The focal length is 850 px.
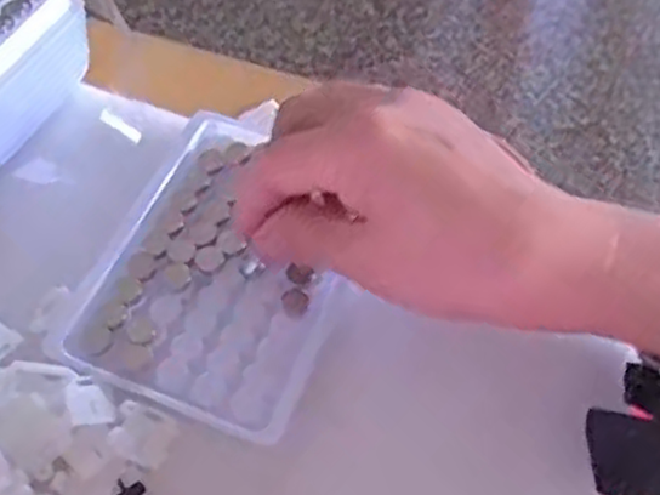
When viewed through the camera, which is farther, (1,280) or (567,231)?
(1,280)

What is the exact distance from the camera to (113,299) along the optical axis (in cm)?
32.5

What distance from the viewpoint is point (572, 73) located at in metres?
1.38

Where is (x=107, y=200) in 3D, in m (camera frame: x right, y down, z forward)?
(-0.094, -0.020, 0.357)

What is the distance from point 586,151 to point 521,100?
0.429 feet

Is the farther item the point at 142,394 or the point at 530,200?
the point at 142,394

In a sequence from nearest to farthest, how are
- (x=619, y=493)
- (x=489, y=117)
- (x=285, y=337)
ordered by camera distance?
(x=619, y=493) → (x=285, y=337) → (x=489, y=117)

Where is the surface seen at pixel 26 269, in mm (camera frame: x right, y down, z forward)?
(-123, 9, 343)

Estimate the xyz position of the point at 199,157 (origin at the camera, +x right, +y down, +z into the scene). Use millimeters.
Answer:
(-56, -39, 364)

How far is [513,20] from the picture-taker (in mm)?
1459

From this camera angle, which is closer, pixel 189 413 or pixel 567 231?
pixel 567 231

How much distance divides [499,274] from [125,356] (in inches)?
5.50

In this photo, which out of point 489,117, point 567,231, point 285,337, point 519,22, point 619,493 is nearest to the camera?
point 567,231

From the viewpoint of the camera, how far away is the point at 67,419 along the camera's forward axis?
296 millimetres

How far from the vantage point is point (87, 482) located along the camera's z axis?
0.947ft

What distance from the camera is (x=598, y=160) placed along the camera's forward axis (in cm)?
126.3

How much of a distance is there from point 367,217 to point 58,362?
12.6cm

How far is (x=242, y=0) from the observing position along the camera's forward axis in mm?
1482

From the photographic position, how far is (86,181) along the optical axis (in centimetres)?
36.3

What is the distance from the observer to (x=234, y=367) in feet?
1.03

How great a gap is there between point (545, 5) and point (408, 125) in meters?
1.32

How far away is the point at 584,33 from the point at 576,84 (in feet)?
0.45

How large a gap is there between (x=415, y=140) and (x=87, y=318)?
0.14 meters
